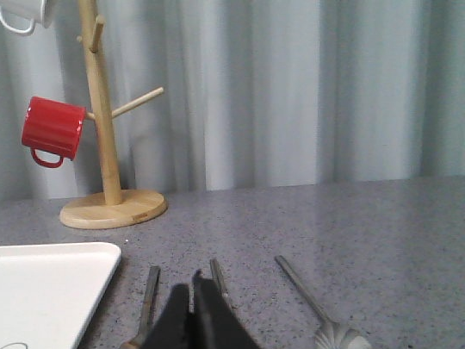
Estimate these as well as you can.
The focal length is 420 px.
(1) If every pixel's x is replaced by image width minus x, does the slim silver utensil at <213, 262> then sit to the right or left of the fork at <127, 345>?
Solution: left
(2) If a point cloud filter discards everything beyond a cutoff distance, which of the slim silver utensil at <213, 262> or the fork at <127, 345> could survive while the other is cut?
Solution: the fork
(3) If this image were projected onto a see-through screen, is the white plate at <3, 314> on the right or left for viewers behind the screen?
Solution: right
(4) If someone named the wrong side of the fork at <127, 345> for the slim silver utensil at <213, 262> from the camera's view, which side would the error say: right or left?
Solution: left
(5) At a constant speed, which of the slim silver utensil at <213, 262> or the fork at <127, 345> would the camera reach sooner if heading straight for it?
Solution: the fork
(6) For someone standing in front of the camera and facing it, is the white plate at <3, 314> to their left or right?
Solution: right
